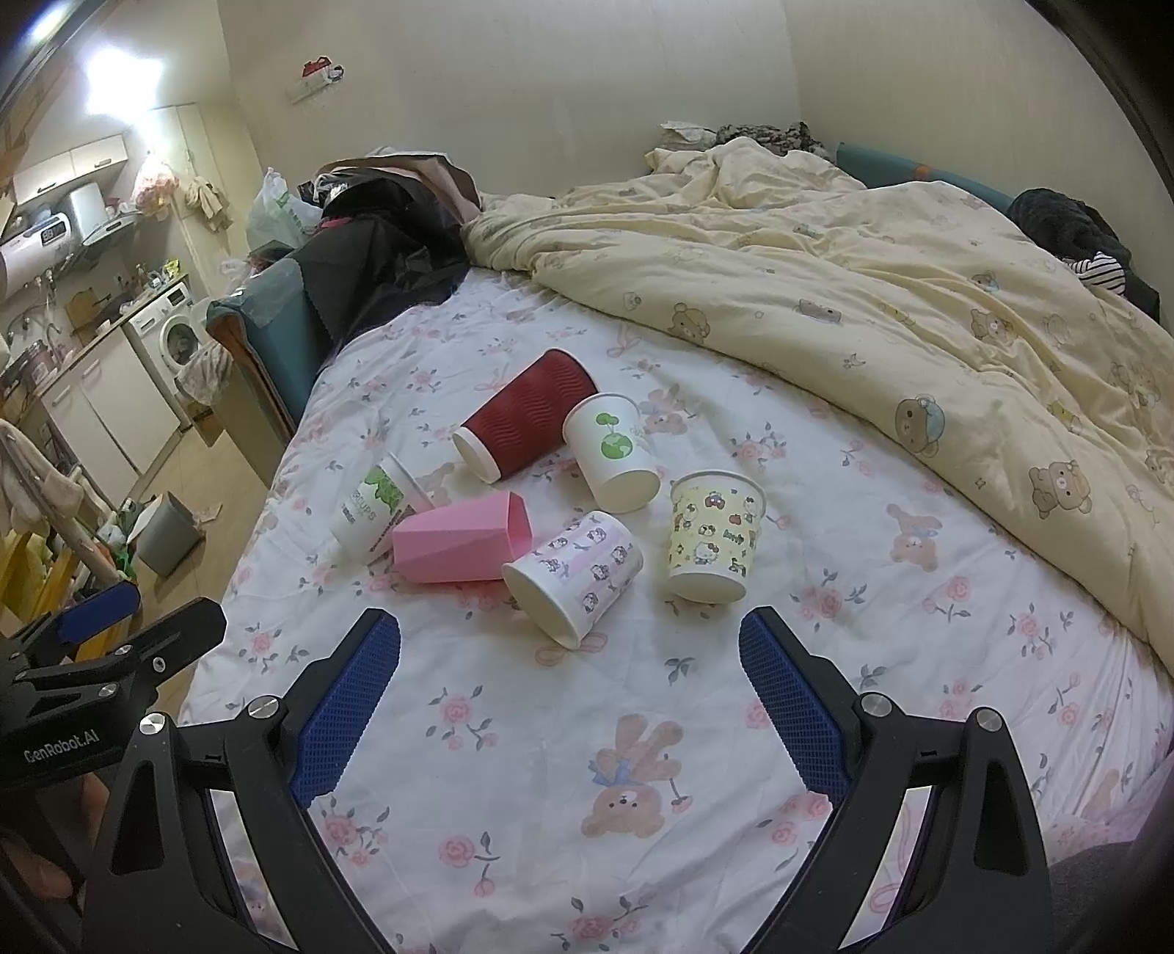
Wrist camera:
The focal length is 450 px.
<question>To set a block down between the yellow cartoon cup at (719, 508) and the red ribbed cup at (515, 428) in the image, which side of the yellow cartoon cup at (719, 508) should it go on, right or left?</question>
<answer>Left.</answer>
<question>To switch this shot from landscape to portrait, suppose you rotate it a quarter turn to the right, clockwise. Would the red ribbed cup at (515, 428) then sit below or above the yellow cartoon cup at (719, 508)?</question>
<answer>Above.</answer>
